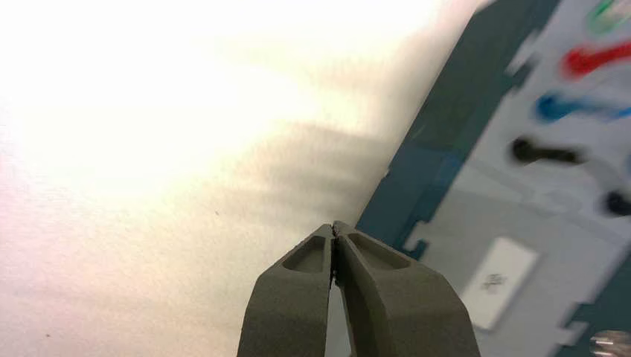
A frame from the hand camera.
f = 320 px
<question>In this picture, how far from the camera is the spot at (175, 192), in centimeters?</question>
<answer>25.0 cm</answer>
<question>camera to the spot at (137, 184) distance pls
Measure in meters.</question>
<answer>0.248 m</answer>
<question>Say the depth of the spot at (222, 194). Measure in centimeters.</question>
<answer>25.1 cm</answer>
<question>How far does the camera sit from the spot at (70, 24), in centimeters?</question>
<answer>23.0 cm</answer>
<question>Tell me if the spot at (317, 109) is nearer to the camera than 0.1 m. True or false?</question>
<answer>false</answer>
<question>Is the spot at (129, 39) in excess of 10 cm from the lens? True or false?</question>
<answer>true</answer>
